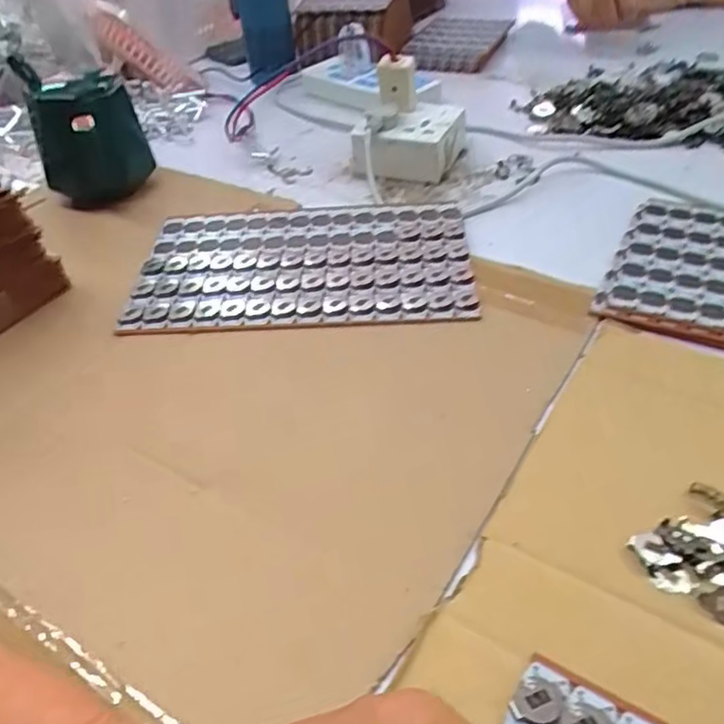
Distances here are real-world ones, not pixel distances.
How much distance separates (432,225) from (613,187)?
0.193 metres

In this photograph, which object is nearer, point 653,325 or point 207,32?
point 653,325

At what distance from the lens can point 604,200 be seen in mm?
570

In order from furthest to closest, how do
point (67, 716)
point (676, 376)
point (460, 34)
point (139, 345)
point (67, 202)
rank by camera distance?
point (460, 34) > point (67, 202) > point (139, 345) > point (676, 376) > point (67, 716)

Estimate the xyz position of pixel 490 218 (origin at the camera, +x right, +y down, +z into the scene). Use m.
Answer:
(0.110, -0.122, 0.541)

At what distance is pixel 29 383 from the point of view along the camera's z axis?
42.0cm

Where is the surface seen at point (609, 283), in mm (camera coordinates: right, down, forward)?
(173, -55, 444)

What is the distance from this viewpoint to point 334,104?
794 mm

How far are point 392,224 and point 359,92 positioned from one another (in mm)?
322

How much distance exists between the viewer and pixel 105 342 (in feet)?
1.429

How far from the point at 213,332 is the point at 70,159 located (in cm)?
32.7

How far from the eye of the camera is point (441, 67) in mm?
823

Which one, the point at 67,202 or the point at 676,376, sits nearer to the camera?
the point at 676,376

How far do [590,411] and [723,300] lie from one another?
13.7cm

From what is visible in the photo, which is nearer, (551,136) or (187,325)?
(187,325)

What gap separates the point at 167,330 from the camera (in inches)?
17.29

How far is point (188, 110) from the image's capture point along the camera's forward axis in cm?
73.4

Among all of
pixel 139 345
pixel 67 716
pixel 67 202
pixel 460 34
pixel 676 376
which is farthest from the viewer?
pixel 460 34

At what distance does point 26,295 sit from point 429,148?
1.180 ft

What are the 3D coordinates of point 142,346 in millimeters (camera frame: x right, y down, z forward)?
(-150, -11, 433)

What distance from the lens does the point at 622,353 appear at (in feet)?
1.289

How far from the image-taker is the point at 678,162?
0.598 m

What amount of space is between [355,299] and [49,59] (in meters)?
0.558
